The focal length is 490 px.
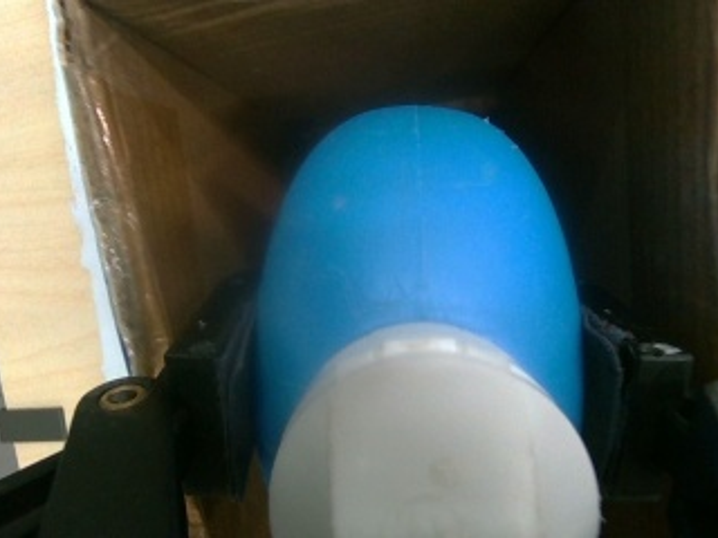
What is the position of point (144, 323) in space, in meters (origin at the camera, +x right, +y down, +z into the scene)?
(-0.030, 0.008, 0.069)

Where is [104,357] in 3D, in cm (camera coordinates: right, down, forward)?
(-14.7, 5.1, 27.9)

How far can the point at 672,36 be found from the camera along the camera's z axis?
0.077 metres

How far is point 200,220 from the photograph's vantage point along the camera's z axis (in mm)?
99

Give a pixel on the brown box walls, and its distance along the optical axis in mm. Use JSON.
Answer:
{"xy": [160, 225], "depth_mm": 91}

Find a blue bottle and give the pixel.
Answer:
(418, 245)

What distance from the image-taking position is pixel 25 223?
278mm

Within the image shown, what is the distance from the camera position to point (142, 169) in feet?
0.286

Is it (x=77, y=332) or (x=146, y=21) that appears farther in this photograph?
(x=77, y=332)

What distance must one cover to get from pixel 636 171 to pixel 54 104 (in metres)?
0.290

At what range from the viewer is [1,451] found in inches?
41.61

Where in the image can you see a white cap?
[434,447]

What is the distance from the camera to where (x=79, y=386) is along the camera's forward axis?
0.937 feet

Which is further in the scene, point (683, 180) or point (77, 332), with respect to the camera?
point (77, 332)

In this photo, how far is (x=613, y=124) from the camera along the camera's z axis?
0.272 ft

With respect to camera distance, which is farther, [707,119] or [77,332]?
[77,332]

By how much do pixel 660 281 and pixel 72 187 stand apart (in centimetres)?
28.8

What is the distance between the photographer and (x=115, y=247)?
0.081 metres

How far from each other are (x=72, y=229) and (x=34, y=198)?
0.030m
